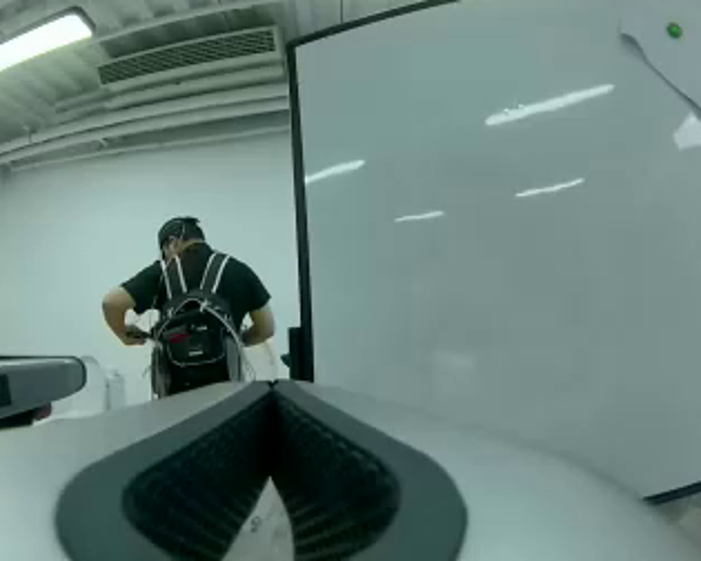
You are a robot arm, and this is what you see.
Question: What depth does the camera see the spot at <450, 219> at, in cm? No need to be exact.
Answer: Roughly 51 cm.

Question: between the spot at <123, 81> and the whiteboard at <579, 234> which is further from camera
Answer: The spot at <123, 81> is further away.

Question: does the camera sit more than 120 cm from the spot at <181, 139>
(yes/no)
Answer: Yes.

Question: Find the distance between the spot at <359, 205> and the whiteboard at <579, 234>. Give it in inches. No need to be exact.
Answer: About 13 in apart.

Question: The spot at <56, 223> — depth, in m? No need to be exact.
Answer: The depth is 2.41 m.

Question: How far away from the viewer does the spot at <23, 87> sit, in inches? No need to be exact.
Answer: I'd say 62 in.

